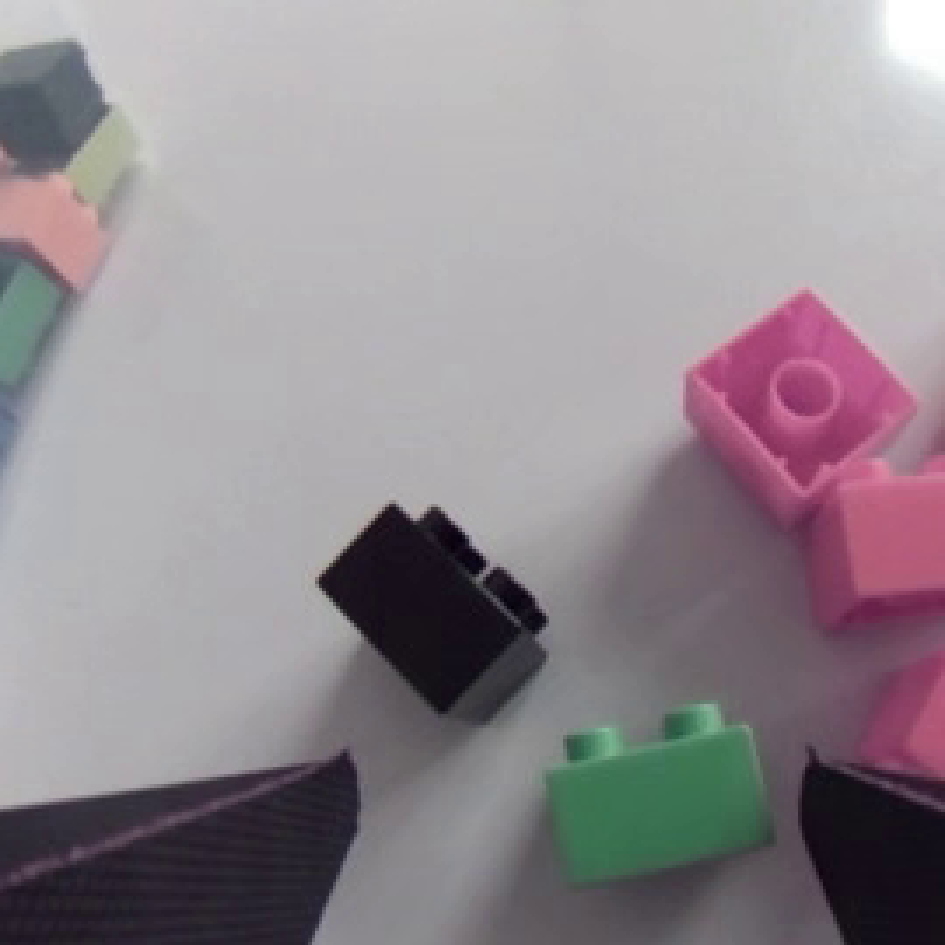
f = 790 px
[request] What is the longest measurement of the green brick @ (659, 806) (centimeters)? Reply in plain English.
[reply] At its longest, the green brick @ (659, 806) measures roughly 3.1 cm.
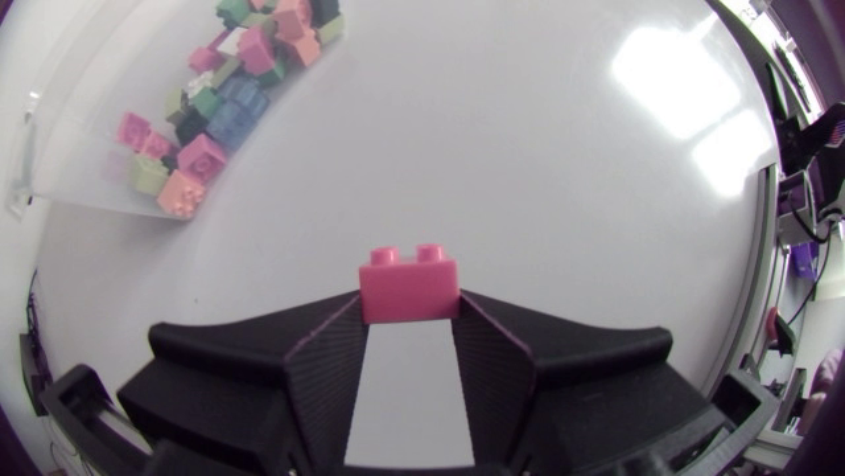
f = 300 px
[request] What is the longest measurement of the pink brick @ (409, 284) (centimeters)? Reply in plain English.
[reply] At its longest, the pink brick @ (409, 284) measures roughly 3.2 cm.
